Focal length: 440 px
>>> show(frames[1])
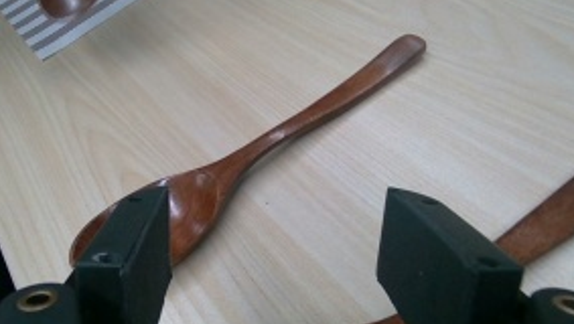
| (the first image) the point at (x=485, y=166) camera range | 18.0 cm |
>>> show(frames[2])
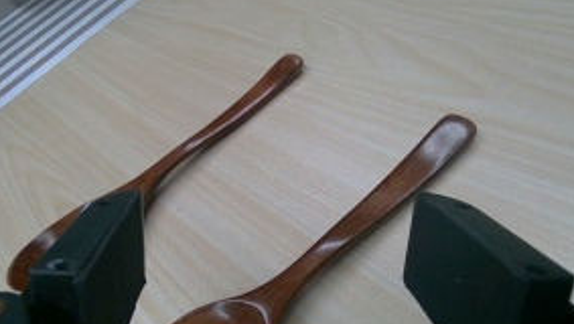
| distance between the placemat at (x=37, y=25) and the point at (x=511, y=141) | 39.2 cm |
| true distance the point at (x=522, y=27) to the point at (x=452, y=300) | 19.3 cm |
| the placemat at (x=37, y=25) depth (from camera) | 38.6 cm |
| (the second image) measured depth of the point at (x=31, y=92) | 31.4 cm |
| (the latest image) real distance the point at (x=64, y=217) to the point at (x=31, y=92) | 15.3 cm |
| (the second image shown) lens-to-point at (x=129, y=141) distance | 25.0 cm |
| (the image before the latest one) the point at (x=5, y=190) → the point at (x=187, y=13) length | 15.6 cm |
